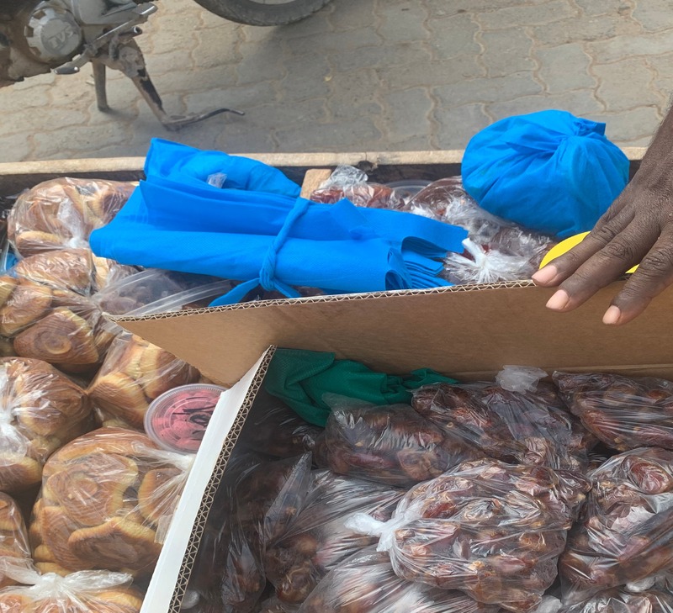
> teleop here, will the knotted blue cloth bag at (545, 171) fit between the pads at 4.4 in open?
Nope
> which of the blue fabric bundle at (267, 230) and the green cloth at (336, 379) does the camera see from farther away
The blue fabric bundle, I'd say.
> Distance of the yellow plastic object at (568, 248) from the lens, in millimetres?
Depth: 956 mm.
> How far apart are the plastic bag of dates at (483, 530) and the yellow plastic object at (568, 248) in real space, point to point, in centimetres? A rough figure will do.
Looks like 32 cm.
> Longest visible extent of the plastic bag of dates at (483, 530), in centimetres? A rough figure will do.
Approximately 19 cm.
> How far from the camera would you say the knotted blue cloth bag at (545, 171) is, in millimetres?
1048 mm.
